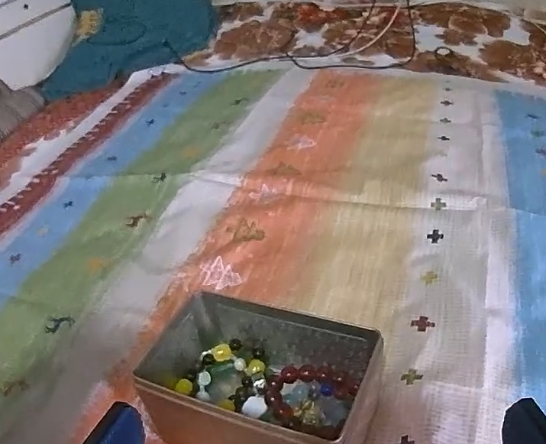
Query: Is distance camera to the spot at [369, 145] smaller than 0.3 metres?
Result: No.
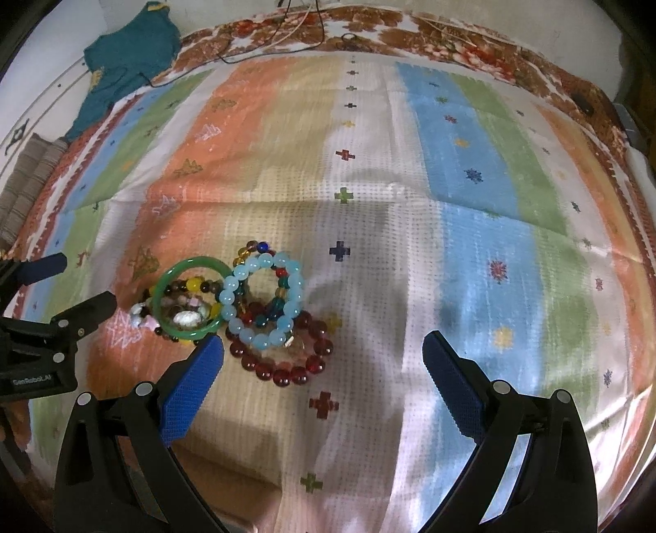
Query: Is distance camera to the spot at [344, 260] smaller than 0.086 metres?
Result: No.
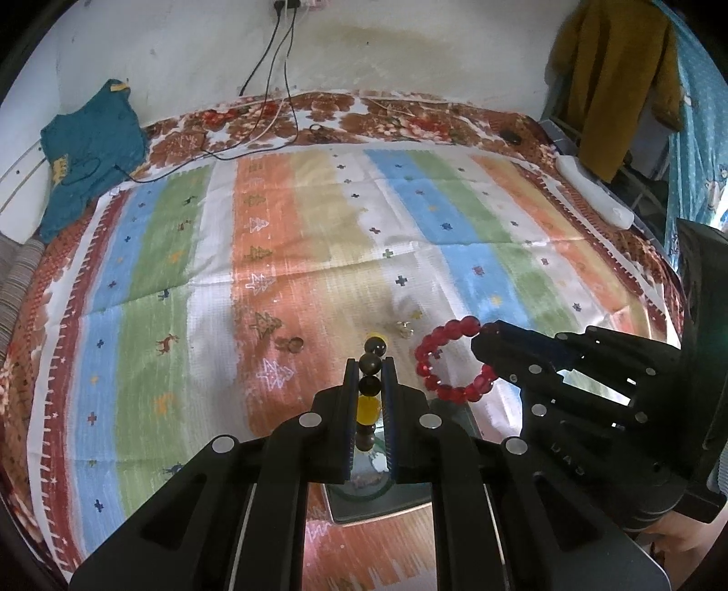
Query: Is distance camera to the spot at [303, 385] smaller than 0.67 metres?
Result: Yes.
